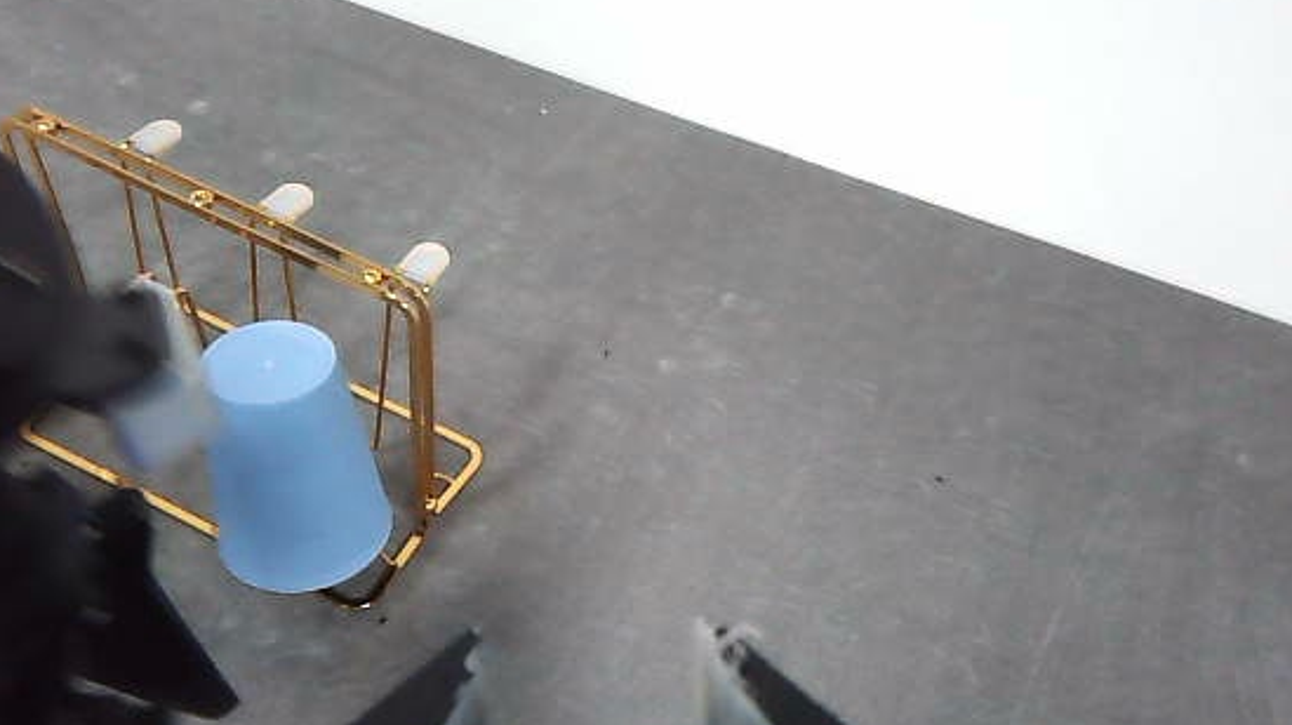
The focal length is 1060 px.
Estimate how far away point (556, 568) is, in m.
0.569
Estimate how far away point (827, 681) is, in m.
0.552
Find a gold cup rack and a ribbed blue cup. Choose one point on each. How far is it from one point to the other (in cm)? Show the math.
Gold cup rack: at (201, 201), depth ≈ 46.6 cm
Ribbed blue cup: at (295, 462), depth ≈ 44.9 cm
Gap in the image plane ≈ 12.3 cm
Depth gap = 46.6 - 44.9 = 1.7 cm
Total distance = √(gap in the image plane² + depth gap²) = √(12.3² + 1.7²) = 12.4 cm
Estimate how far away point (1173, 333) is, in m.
0.771
